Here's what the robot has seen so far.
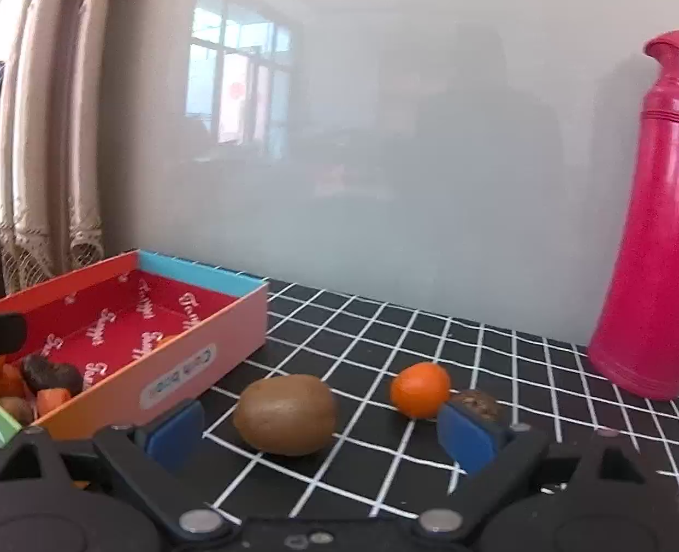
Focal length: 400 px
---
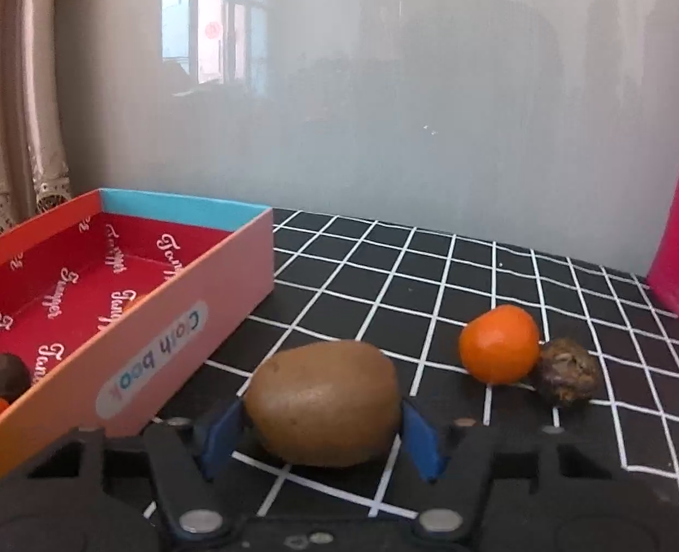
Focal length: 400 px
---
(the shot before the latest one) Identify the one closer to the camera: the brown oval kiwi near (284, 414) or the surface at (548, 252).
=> the brown oval kiwi near (284, 414)
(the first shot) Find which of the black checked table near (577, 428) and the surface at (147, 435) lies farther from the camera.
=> the black checked table near (577, 428)
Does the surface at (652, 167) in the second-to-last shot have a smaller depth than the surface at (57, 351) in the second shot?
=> no
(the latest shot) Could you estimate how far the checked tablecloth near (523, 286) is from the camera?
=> ~0.307 meters
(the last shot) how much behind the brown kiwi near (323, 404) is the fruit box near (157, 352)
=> ~0.028 meters
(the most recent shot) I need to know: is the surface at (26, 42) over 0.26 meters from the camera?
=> yes
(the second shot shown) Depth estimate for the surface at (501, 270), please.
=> ~0.330 meters
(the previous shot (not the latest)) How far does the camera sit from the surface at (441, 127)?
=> ~0.456 meters
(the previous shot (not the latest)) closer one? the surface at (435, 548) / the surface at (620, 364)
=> the surface at (435, 548)
